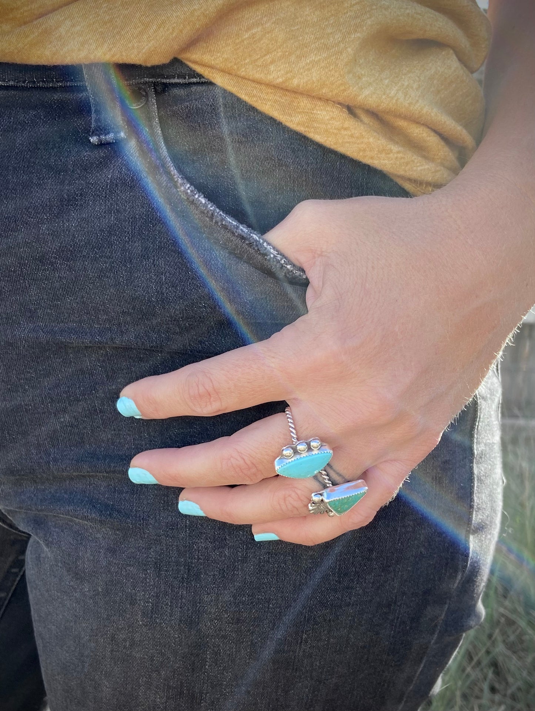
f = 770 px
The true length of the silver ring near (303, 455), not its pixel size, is 0.03 m.
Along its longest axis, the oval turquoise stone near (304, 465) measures 0.02 m.
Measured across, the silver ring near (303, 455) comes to 0.02 m.
